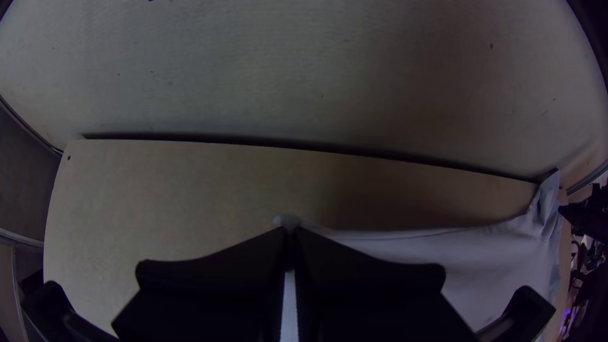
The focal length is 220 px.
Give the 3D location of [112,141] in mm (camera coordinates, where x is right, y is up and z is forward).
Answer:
(-200, 36, 185)

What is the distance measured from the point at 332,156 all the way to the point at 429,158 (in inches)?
5.21

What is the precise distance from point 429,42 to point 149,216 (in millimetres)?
254

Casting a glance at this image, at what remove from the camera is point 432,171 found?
0.20 m

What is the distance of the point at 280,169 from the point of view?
0.19 m

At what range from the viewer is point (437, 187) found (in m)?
0.19

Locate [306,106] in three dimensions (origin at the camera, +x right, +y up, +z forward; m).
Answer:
(0.014, 0.056, 0.174)

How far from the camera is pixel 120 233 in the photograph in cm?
15.1

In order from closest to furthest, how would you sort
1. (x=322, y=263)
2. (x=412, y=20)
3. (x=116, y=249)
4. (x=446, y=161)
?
1. (x=322, y=263)
2. (x=412, y=20)
3. (x=116, y=249)
4. (x=446, y=161)

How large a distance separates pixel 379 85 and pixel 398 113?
0.04 metres

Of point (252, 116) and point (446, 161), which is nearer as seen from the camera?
point (252, 116)

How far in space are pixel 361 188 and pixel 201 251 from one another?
0.473 feet

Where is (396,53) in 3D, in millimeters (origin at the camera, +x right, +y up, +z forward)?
(70, 79, 116)

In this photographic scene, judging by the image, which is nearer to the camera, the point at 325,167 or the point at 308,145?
the point at 325,167

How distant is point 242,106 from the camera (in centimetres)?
17.6

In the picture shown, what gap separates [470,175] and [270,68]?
258 millimetres

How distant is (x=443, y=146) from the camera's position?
0.20m

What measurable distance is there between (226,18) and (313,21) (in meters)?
0.05

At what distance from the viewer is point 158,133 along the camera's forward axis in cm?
21.3

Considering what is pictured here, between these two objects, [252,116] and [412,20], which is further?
[252,116]

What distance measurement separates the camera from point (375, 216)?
17.6cm

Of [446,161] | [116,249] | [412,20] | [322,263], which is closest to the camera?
[322,263]

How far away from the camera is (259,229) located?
16.6 centimetres
